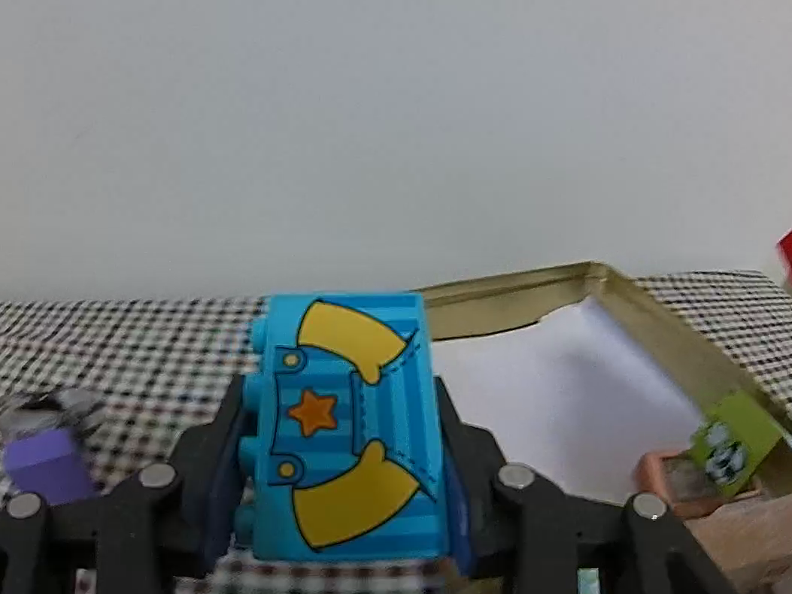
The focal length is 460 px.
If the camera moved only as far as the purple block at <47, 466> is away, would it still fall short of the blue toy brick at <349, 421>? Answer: no
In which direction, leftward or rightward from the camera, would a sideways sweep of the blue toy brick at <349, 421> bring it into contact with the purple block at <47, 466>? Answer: leftward
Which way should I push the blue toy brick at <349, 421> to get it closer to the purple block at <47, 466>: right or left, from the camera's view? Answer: left
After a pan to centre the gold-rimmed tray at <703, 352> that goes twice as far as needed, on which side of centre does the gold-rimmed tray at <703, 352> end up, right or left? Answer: left
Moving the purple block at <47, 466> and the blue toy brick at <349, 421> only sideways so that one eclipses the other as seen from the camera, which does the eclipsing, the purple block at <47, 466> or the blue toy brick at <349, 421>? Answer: the blue toy brick
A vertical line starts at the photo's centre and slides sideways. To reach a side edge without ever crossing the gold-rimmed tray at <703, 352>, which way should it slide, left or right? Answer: left
